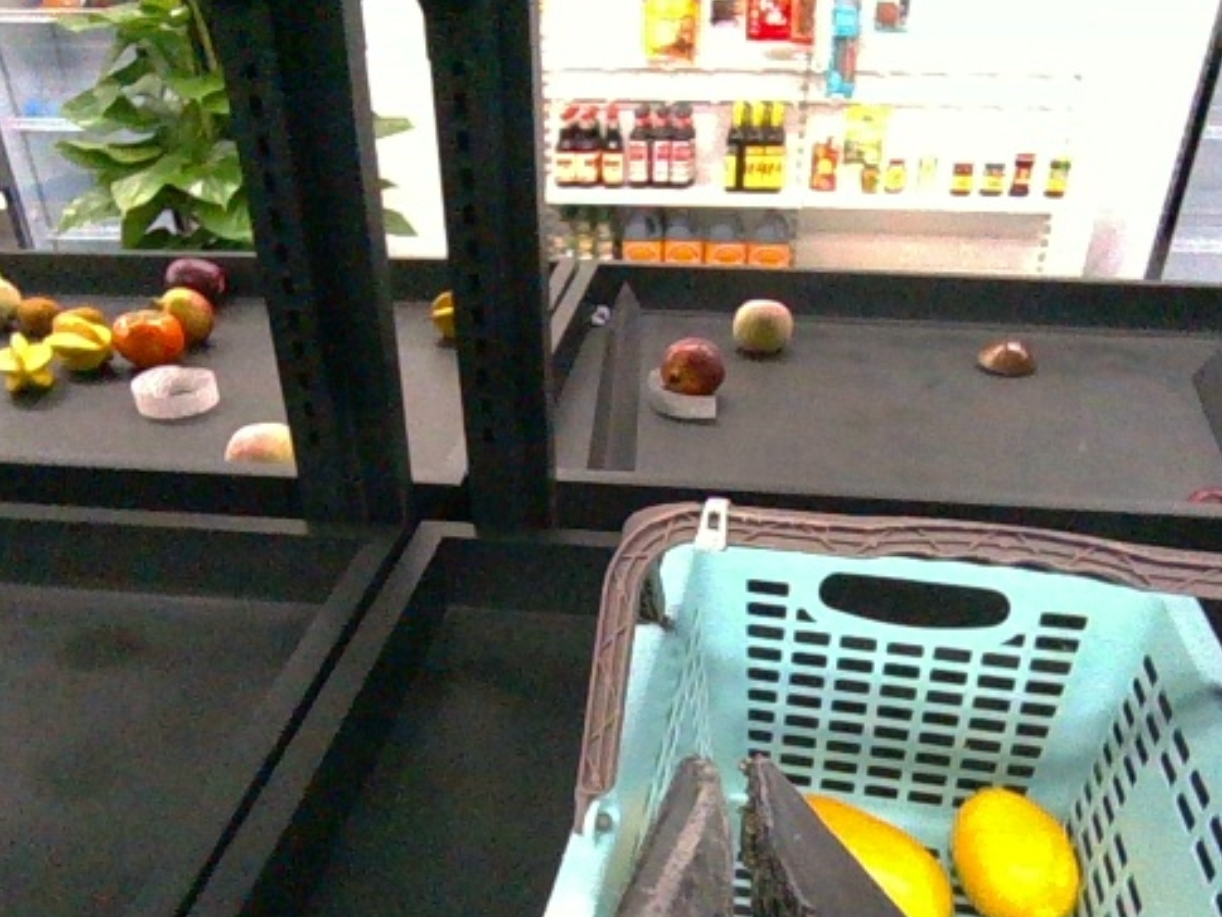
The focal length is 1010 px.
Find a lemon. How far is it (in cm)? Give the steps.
Location: (1014, 857)
Edges: (953, 860), (1077, 860)
Apparent size = 1077 - 953 = 124 px
Real size ≈ 6.7 cm
Depth = focal length × real size / apparent size = 1010 × 6.7 / 124 = 54.6 cm
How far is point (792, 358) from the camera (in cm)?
142.0
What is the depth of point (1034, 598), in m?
0.561
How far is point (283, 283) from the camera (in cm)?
76.7
